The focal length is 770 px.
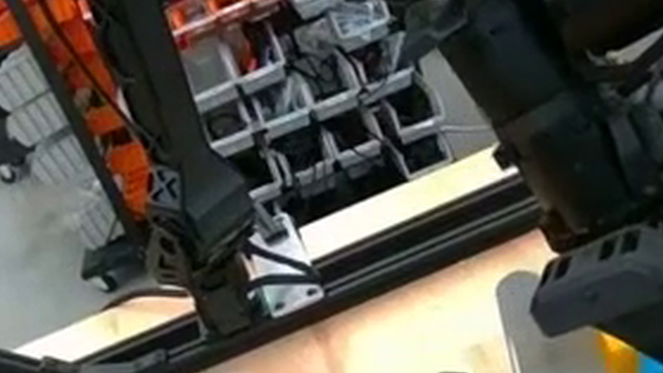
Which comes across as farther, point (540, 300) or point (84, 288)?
point (84, 288)

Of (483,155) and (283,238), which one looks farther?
(483,155)

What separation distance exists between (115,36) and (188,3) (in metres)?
1.720

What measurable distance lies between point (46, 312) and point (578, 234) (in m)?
2.695

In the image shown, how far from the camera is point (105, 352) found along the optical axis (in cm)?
69.5

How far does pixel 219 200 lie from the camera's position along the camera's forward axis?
606 millimetres

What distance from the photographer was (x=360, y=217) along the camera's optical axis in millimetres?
813

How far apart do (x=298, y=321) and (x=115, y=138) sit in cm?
213.1

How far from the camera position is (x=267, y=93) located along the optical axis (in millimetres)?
2291

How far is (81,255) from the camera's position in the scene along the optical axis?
10.247 ft

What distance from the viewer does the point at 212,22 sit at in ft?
7.138

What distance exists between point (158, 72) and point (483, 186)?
347 millimetres

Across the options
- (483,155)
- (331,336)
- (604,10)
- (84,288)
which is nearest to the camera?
(604,10)

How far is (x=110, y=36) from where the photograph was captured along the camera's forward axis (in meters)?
0.525

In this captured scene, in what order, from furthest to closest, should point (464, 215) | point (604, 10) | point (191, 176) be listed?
point (464, 215) → point (191, 176) → point (604, 10)

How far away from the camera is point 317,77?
2331 mm

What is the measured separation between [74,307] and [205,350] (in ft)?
7.340

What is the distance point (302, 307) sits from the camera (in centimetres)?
66.3

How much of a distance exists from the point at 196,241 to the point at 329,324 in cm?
14.5

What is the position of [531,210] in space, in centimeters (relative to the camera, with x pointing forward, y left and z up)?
(69.2, -17.4, -2.3)

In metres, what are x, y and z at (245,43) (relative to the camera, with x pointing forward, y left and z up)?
(2.249, 0.252, 0.405)

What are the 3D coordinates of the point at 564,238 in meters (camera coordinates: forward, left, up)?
(0.373, -0.110, -0.026)

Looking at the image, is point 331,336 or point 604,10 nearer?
point 604,10
